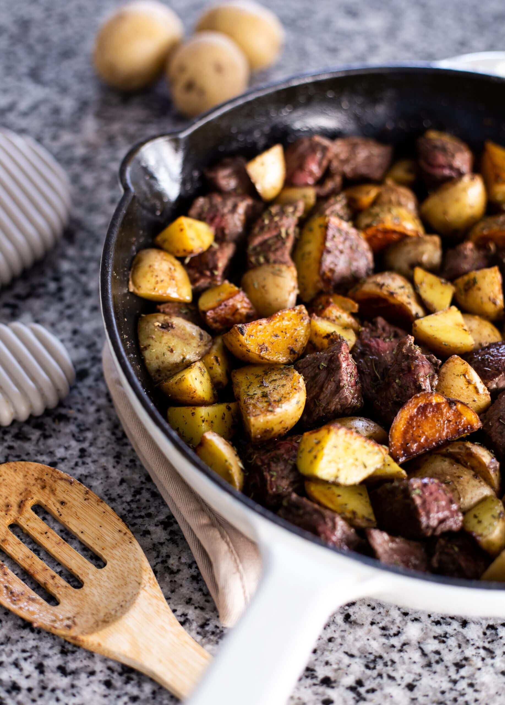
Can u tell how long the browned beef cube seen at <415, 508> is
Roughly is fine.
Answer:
37 mm
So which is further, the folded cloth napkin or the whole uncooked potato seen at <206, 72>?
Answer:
The whole uncooked potato
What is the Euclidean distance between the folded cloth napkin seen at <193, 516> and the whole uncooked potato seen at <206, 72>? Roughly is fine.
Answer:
311 mm
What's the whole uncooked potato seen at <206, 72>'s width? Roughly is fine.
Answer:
54 mm
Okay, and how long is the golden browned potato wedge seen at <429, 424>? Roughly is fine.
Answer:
37 mm
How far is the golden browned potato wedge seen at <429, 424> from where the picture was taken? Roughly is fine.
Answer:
409 mm
